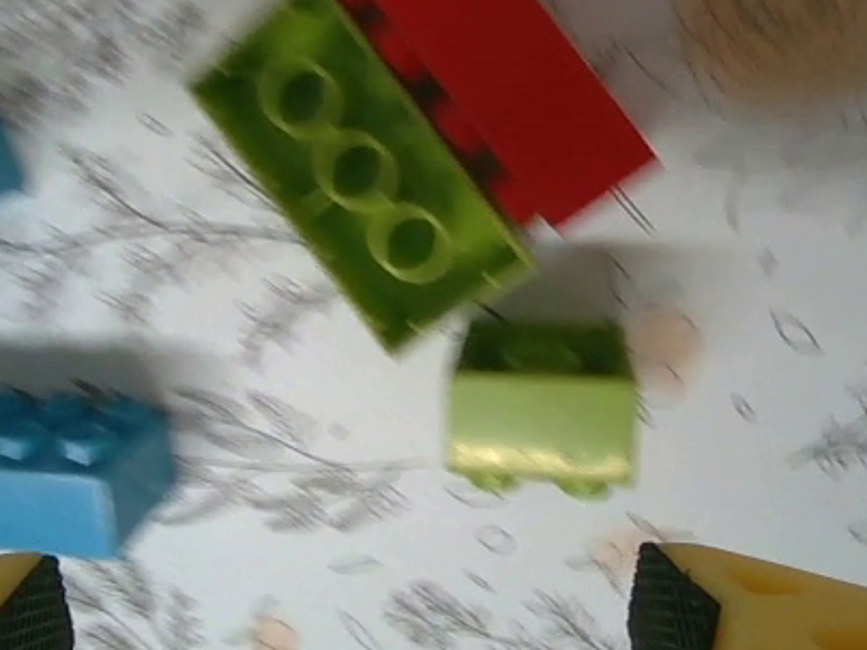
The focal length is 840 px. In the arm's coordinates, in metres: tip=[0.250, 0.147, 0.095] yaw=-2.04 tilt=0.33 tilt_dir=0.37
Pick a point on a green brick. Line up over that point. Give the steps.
Green brick: at (359, 168)
Spot straight below the gripper: (446, 350)
Offset right in the picture ≈ -0.013 m
Offset up in the picture ≈ 0.039 m
Picture right, in the arm's axes = (cos(yaw), sin(yaw)) = (cos(-2.04), sin(-2.04)) = (-0.452, -0.892)
Picture up, in the arm's axes = (-sin(yaw), cos(yaw)) = (0.892, -0.452)
Move = offset right × picture right + offset up × picture up = -0.013 × (-0.452, -0.892) + 0.039 × (0.892, -0.452) = (0.041, -0.006) m
New position = tip + move = (0.250, 0.147) + (0.041, -0.006) = (0.291, 0.141) m
Length of the move = √(0.041² + (-0.006)²) = 0.041 m
Lined up already (within 0.02 m)? 0.041 ≥ 0.02, so no
